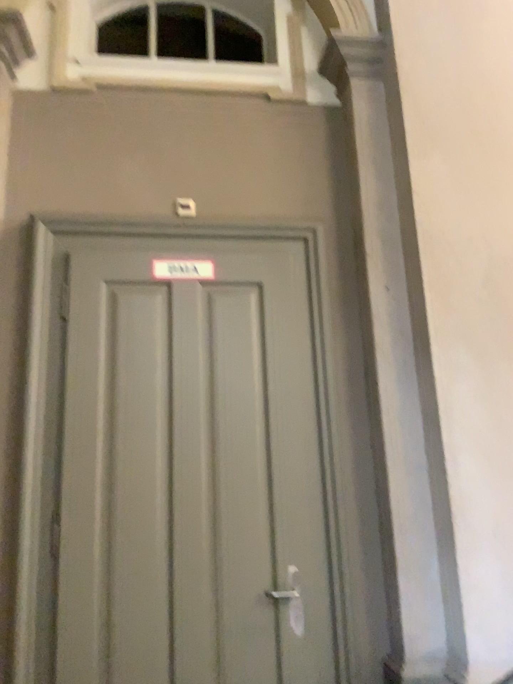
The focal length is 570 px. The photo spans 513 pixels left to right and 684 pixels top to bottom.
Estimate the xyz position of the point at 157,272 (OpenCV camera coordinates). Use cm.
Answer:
(-46, -31, 265)

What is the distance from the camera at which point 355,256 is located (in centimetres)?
285

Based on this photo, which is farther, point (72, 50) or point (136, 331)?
point (72, 50)

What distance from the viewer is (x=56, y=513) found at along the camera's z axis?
2346 mm

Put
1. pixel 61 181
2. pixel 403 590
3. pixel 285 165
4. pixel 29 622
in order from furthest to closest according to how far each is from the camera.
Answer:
pixel 285 165, pixel 61 181, pixel 403 590, pixel 29 622

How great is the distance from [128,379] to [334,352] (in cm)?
96

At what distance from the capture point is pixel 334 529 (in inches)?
98.5

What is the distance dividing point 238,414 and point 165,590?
0.78 m

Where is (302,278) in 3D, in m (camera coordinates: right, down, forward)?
(0.21, -0.30, 2.74)

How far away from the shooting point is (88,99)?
2.96 meters

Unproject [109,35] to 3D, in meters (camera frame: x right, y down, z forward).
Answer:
(-0.87, -1.79, 3.36)

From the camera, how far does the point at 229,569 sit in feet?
7.84

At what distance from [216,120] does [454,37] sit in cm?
128

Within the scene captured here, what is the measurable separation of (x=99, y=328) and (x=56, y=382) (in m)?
0.29

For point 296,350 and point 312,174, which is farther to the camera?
point 312,174

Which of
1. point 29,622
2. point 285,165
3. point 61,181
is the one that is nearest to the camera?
point 29,622

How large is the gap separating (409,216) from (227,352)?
106 cm

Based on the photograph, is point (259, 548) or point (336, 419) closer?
point (259, 548)

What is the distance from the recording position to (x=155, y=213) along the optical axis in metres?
2.82

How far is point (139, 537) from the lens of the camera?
2371mm

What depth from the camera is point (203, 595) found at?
2344 millimetres

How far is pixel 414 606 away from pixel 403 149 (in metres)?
2.09

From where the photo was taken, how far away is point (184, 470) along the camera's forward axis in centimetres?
246
